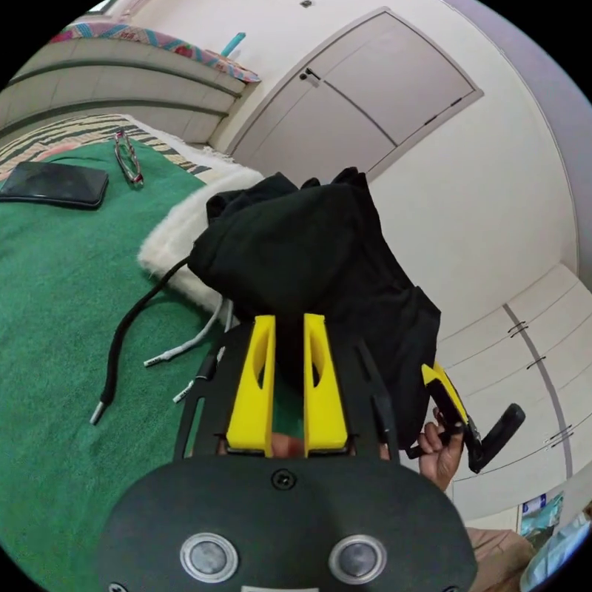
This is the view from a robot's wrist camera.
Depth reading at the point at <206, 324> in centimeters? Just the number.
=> 23.5
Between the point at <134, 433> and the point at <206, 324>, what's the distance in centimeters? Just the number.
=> 14.6
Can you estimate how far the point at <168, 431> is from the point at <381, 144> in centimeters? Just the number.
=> 234.0
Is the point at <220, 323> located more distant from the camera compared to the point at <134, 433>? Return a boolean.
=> True
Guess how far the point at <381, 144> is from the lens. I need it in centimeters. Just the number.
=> 160.9
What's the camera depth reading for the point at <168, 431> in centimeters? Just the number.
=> 15.2
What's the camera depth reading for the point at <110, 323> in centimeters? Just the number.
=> 16.9
